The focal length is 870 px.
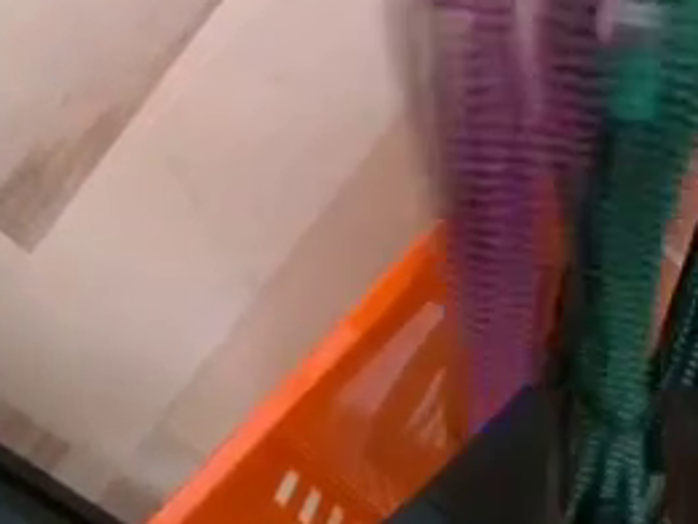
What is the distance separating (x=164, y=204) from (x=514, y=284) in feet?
0.36

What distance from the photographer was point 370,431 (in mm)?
212

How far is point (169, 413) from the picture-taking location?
0.745 feet

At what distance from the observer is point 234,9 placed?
8.18 inches

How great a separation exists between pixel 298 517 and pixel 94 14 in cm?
12.0

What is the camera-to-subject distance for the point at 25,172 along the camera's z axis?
0.713ft

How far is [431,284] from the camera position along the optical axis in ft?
0.56

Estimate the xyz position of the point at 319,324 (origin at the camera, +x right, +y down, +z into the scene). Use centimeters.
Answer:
(-0.6, 1.6, 22.1)

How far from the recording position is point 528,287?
13.1 centimetres

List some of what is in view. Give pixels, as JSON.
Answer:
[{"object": "purple cable", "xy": [490, 193]}]

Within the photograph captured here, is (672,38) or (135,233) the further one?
(135,233)

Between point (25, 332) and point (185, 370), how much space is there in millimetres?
37

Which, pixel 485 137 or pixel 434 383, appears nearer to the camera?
pixel 485 137

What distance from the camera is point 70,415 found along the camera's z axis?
0.748ft

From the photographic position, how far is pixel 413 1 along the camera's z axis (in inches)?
8.07

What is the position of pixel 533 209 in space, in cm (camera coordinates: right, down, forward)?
(2.8, -0.8, 12.8)

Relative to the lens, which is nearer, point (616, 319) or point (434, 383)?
point (616, 319)

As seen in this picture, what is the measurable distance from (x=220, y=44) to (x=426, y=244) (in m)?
0.08
